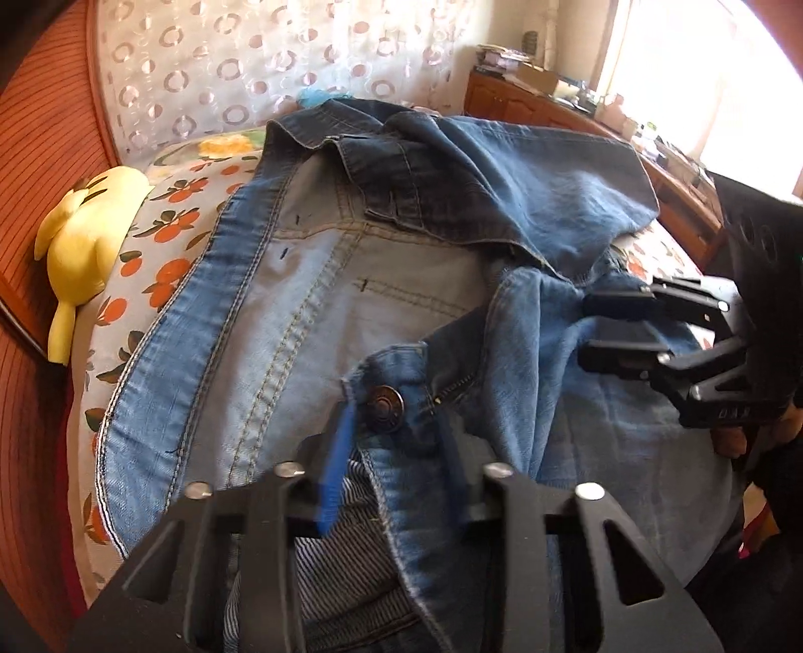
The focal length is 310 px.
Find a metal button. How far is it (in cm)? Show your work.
Pixel: (385, 402)
Edges: (385, 385), (385, 430)
Size in the image = 430 - 385 = 45 px
Actual size: about 1.8 cm
Distance from the camera = focal length * actual size / size in the image = 310 * 1.8 / 45 = 12.4 cm
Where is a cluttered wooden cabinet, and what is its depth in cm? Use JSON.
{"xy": [576, 110], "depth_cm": 117.1}
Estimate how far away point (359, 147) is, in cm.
20.8
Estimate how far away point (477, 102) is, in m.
1.656
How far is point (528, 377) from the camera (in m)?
0.118
